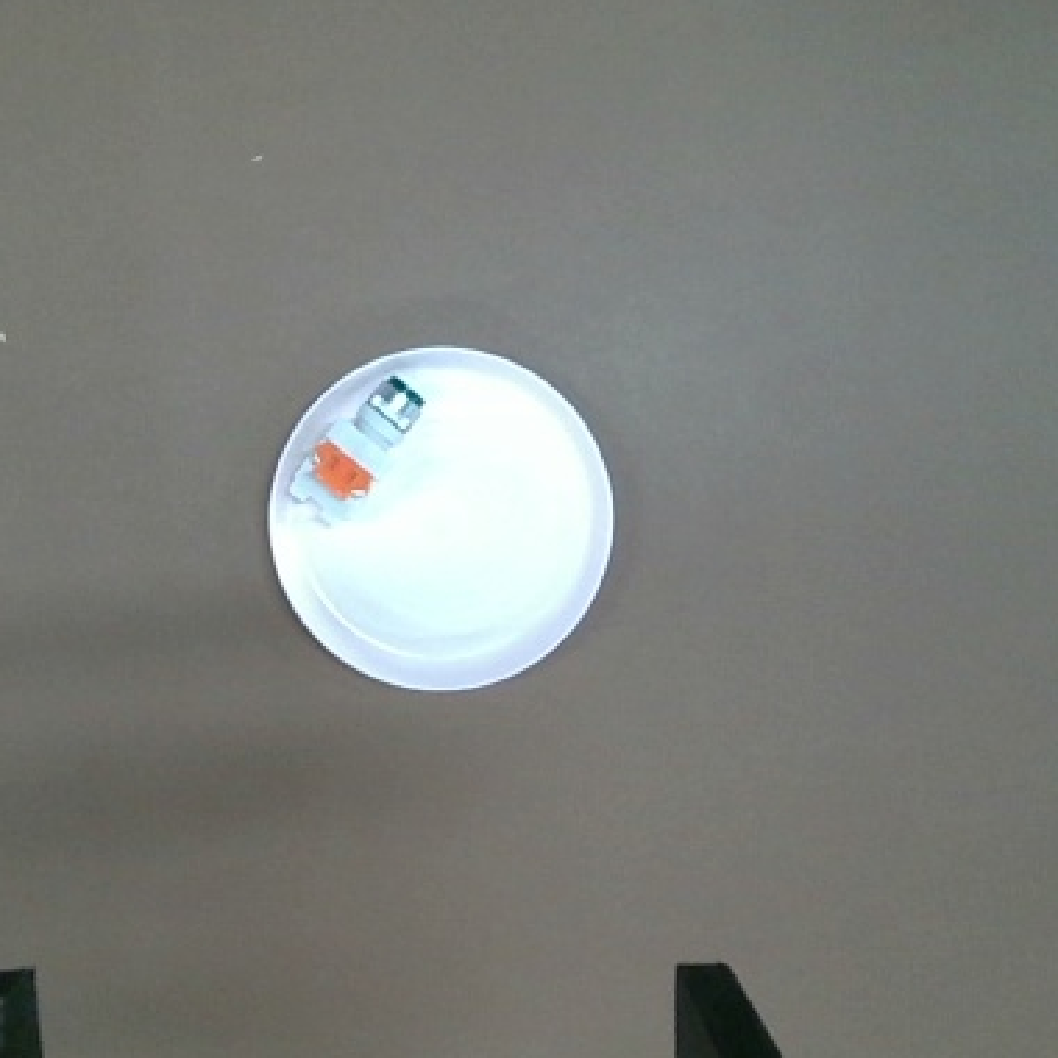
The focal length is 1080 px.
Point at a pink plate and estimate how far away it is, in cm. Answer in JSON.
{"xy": [505, 594], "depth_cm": 59.5}
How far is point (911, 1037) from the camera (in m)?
0.632
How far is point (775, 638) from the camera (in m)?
0.604
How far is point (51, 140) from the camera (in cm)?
56.7
